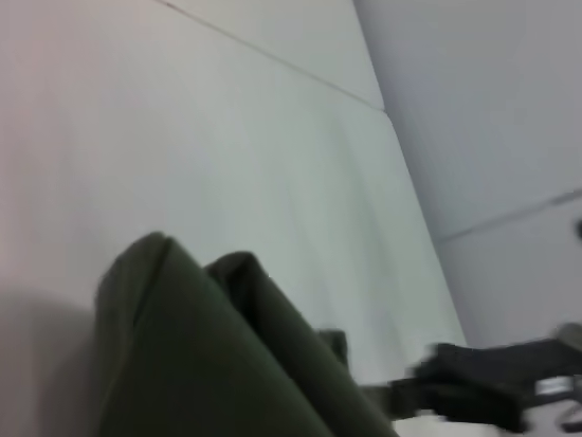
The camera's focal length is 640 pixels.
Q: I want to know how far the spot at (98, 210) is from the camera.
A: 37.6 cm
Q: The spot at (138, 236) vs the spot at (213, 228): is the first one nearer the camera?
A: yes
Q: farther from camera: the spot at (95, 402) or the spot at (315, 309)?
A: the spot at (315, 309)
Q: What's the range from the camera to the spot at (35, 195)?
A: 34.2 cm
